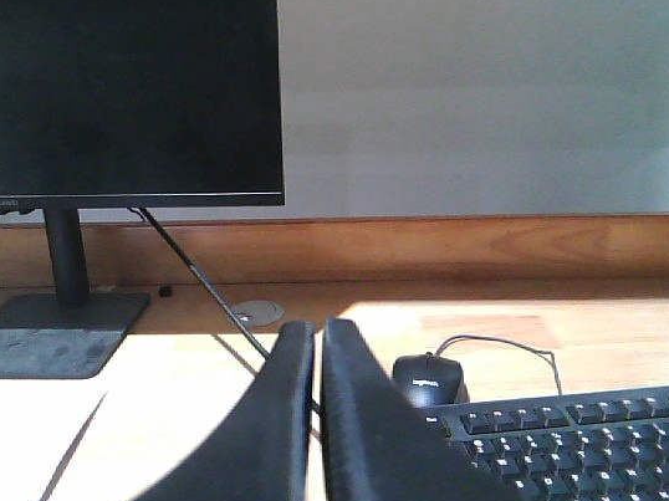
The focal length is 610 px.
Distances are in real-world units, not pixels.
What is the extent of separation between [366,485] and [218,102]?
0.539 m

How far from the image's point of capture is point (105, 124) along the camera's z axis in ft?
1.869

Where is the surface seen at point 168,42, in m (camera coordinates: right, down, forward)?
(-0.153, -0.192, 0.549)

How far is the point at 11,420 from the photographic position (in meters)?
0.532

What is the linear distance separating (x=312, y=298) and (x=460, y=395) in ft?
0.857

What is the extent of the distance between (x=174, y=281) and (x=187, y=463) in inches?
29.69

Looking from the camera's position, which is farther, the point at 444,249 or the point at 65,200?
the point at 444,249

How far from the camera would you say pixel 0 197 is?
0.588 m

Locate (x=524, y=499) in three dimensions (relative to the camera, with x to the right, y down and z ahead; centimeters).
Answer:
(11.9, 15.6, 40.1)

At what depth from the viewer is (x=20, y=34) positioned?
54.5 cm

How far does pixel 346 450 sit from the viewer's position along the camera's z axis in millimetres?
74

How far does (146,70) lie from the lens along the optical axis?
0.556 m

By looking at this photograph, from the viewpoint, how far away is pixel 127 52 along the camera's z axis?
551mm

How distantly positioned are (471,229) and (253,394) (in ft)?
2.296

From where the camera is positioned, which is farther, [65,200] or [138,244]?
[138,244]

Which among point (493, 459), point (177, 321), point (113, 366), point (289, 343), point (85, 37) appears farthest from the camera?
point (177, 321)

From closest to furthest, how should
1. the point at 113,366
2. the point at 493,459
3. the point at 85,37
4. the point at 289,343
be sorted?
1. the point at 289,343
2. the point at 493,459
3. the point at 85,37
4. the point at 113,366

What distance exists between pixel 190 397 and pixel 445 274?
0.366 m

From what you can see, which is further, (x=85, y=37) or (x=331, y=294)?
(x=331, y=294)

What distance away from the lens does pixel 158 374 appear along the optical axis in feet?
1.993

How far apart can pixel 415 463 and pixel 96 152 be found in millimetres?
573

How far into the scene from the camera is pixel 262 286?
80.0cm

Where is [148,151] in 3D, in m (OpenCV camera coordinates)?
(-0.179, -0.096, 0.577)
